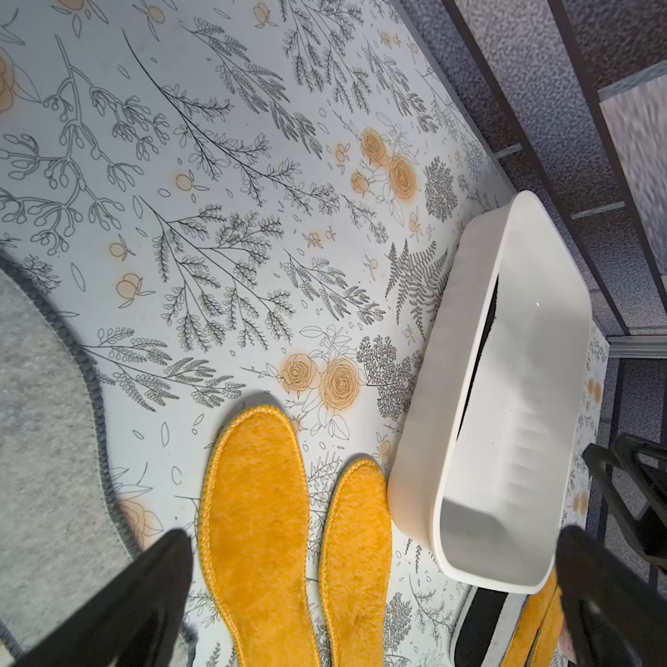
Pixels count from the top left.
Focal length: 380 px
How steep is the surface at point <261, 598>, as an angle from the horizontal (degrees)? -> 4°
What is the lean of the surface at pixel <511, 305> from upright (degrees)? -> 81°
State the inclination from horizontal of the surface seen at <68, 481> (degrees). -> 1°
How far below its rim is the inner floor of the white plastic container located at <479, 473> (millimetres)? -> 70 mm
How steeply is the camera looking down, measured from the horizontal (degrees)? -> 53°
